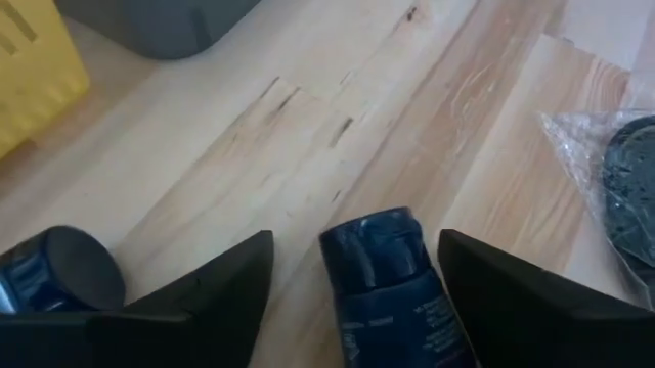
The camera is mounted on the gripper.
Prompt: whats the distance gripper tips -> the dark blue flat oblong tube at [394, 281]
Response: Approx. 1.0 in

